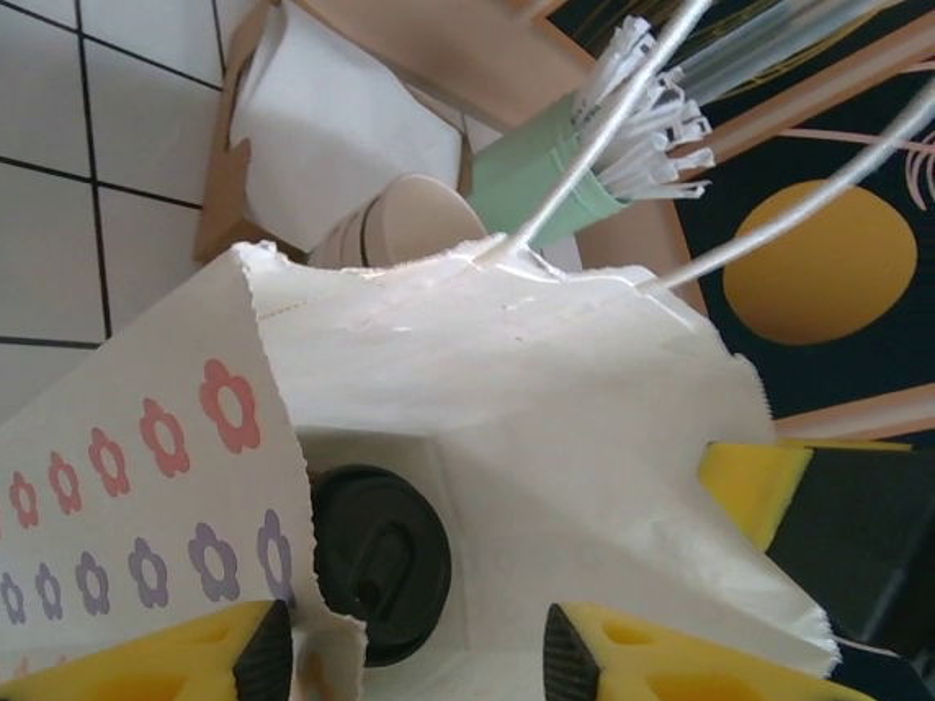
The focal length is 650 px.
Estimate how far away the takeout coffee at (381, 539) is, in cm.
27.6
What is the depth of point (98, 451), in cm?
13.9
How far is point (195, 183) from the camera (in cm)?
41.9
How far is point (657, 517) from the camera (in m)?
0.232
